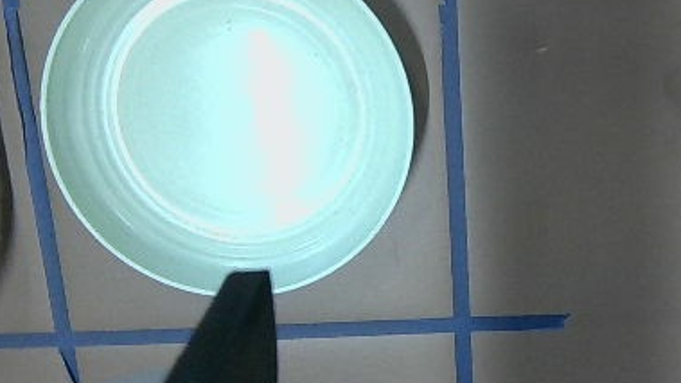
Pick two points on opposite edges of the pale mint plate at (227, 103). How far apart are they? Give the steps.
Physical size ≈ 19.7 cm
Opposite edges: (42, 115), (412, 115)
Size in pixels = 412 - 42 = 370 px
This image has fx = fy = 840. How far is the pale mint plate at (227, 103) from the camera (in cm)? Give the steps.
Depth = focal length * physical size / size in pixels = 840 * 19.7 / 370 = 44.7 cm
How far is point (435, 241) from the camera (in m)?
0.484
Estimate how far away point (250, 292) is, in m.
0.135
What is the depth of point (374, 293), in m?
0.492
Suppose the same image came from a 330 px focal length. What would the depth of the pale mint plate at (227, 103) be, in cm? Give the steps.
Depth = focal length * physical size / size in pixels = 330 * 19.7 / 370 = 17.6 cm
